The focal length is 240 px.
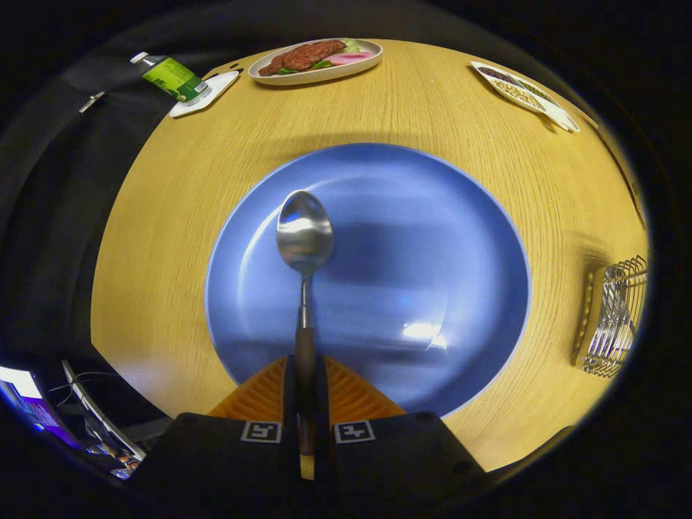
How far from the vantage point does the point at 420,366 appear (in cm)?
12.4

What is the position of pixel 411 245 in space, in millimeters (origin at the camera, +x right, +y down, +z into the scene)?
(41, -10, 144)

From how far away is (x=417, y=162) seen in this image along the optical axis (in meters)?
0.146

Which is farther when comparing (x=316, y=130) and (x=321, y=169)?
(x=316, y=130)

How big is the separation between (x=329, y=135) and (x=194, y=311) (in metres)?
0.218

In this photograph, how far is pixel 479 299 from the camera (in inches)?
4.99

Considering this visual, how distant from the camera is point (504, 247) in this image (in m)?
0.123

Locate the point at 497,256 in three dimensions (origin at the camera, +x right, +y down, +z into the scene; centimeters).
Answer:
(9.6, -0.3, 12.7)

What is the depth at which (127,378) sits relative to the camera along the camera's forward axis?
17.0 centimetres

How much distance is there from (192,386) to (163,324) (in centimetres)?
7.6

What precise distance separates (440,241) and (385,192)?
0.052m

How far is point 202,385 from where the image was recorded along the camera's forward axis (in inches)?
5.94

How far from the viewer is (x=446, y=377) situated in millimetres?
117

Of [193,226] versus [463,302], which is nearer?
[463,302]

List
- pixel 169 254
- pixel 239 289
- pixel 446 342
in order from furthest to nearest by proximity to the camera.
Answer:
pixel 169 254, pixel 239 289, pixel 446 342

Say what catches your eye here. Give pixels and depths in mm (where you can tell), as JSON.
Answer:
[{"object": "green bottle", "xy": [172, 76]}, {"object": "round wooden table", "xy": [166, 252], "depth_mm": 189}, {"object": "large blue plate", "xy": [419, 216], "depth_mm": 147}, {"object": "wire cutlery holder", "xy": [615, 317]}, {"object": "metal spoon", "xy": [304, 234], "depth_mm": 145}]

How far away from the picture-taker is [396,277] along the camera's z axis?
0.464ft

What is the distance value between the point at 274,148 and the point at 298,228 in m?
0.116
